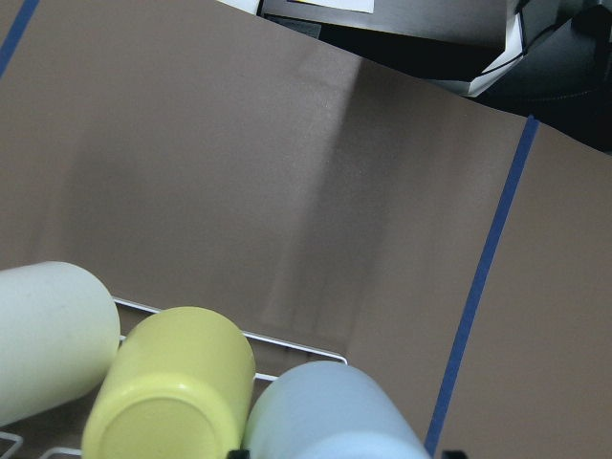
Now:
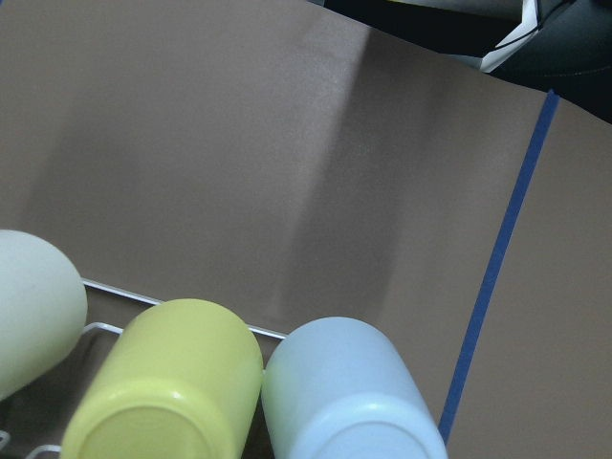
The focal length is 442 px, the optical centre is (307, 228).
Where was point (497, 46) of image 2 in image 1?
[484, 71]
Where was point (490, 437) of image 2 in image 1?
[477, 443]
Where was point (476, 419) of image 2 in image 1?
[464, 425]
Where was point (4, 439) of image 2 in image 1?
[17, 442]
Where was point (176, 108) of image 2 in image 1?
[181, 133]
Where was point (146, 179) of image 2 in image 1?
[153, 199]
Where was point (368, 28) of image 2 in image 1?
[360, 58]
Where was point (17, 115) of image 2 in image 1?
[35, 140]
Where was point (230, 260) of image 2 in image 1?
[231, 274]
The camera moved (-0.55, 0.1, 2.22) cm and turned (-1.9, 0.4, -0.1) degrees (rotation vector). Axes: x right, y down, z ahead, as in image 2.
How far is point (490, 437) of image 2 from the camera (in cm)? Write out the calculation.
Match in image 1: (477, 443)
Lens distortion: small
With the camera's turn undone = (477, 443) rotated by (1.9, -0.4, 0.1) degrees = (471, 425)
Shift in x = 471 − 490 = -19 px
Pixels from centre = 471 − 307 = 164 px
Depth = (focal length × move right − pixels from centre × move ahead) / shift = (442 × (-0.55) − 164 × 2.22) / (-19) = (-243.1 − 364.08) / (-19) = -607.18 / (-19) = 32.0 cm
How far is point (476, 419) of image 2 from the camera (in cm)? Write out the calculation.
Match in image 1: (464, 425)
Lens distortion: small
With the camera's turn undone = (464, 425) rotated by (1.9, -0.4, 0.1) degrees = (458, 407)
Shift in x = 458 − 476 = -18 px
Pixels from centre = 458 − 307 = 151 px
Depth = (focal length × move right − pixels from centre × move ahead) / shift = (442 × (-0.55) − 151 × 2.22) / (-18) = (-243.1 − 335.22) / (-18) = -578.32 / (-18) = 32.1 cm
